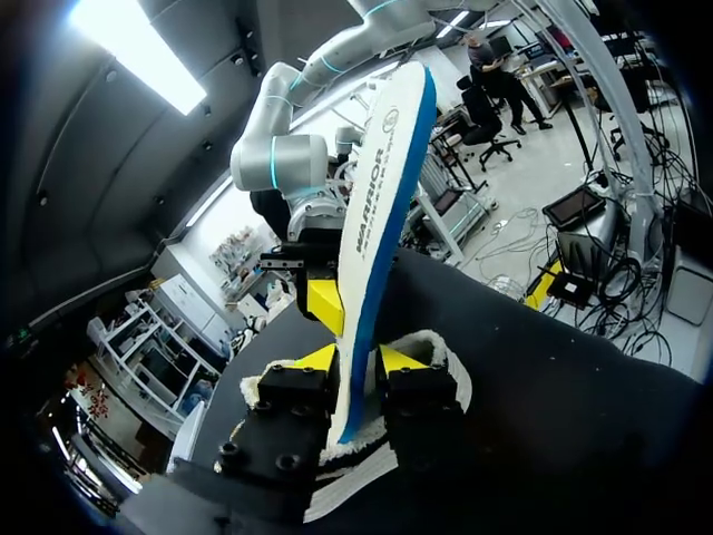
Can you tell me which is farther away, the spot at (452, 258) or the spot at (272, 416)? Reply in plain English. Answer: the spot at (452, 258)
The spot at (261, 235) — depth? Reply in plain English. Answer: 460.3 centimeters, roughly.
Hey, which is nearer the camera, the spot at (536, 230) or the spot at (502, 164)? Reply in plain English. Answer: It looks like the spot at (536, 230) is nearer.
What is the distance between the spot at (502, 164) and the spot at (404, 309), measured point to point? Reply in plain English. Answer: Just about 281.3 centimeters.
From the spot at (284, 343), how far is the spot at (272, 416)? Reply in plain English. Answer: Around 44.8 centimeters.
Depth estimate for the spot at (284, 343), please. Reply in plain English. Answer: I'd estimate 47.3 centimeters.
